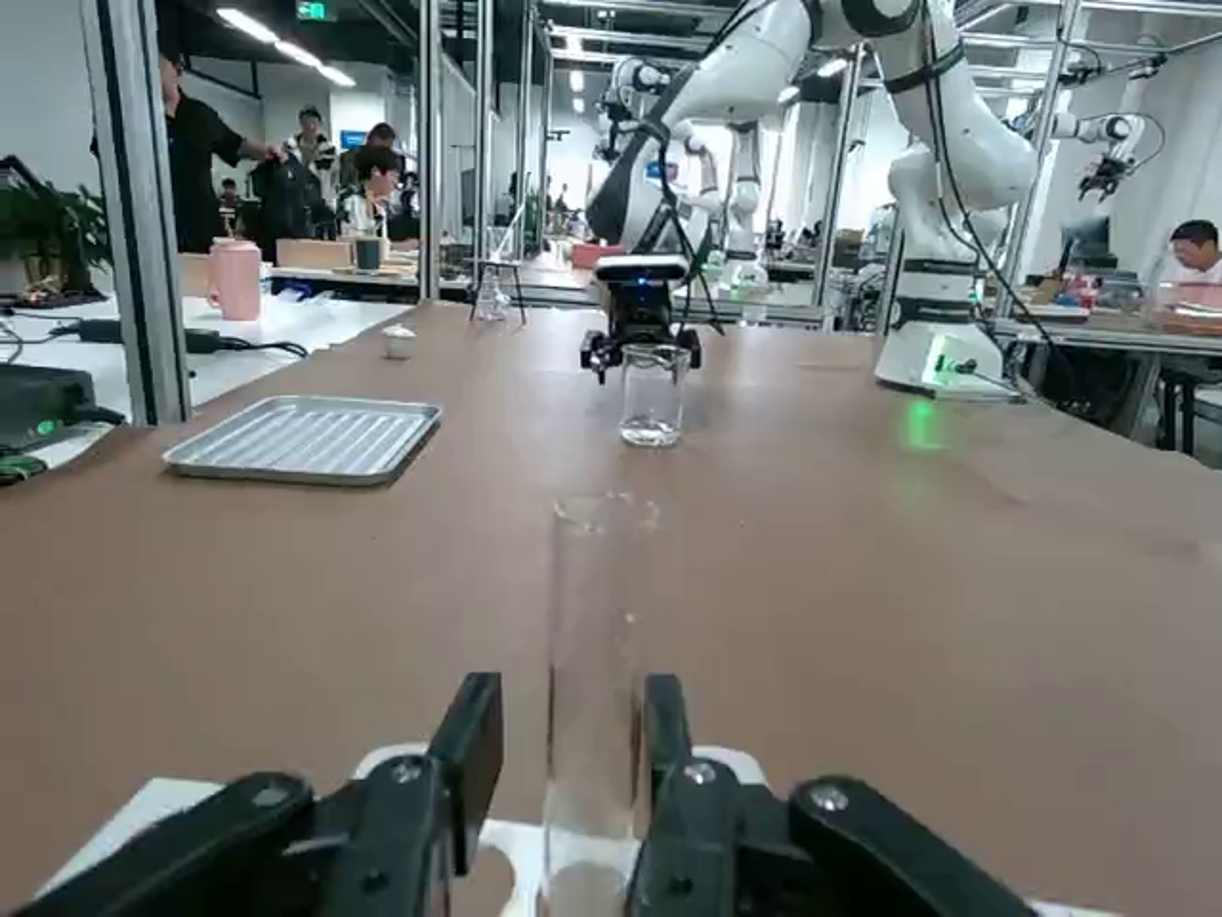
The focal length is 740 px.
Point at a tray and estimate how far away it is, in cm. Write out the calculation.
Location: (291, 438)
Edge pixels: (198, 434), (418, 446)
Apparent span = sqrt((418 - 198)^2 + (446 - 434)^2) = 220 px
Actual span: about 20.4 cm
Depth = focal length * actual span / apparent span = 740 * 20.4 / 220 = 68.6 cm
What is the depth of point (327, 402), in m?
0.843
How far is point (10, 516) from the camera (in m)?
0.519
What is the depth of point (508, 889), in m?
0.261
